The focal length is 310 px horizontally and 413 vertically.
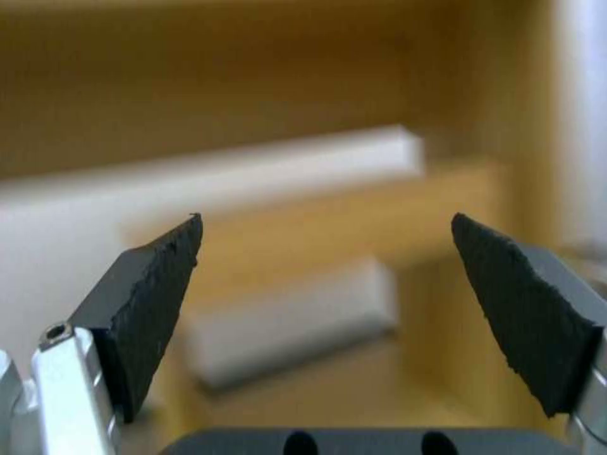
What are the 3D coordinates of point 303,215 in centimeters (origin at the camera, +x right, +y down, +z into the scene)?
(-0.3, -1.3, 43.3)

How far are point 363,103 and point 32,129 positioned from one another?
66.9cm

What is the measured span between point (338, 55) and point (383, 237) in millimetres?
388

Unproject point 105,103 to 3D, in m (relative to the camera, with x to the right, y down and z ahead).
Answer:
(-0.380, -0.179, 0.578)

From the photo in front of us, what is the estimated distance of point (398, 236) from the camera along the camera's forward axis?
1.584 ft

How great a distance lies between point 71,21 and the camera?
0.397 meters

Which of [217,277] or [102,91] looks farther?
[102,91]

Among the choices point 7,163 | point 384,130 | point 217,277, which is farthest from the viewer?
point 384,130

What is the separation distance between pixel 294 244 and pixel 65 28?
1.235ft

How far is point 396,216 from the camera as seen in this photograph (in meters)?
0.480

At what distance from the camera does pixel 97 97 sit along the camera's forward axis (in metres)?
0.570

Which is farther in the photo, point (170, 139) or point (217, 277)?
point (170, 139)

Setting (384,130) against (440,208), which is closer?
(440,208)

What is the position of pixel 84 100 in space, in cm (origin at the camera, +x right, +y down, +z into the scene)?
(-41.4, -18.0, 56.7)

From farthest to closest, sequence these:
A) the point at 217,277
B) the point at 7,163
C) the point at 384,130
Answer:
the point at 384,130, the point at 7,163, the point at 217,277

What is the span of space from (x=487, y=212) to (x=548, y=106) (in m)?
0.170

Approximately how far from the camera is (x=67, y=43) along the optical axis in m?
0.438

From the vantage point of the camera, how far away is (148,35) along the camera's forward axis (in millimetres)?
464

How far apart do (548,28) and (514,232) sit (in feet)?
0.899

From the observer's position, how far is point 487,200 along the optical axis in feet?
1.738

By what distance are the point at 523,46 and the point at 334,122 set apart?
14.73 inches

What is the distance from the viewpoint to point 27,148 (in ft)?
1.823

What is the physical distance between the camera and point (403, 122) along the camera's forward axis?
781 mm
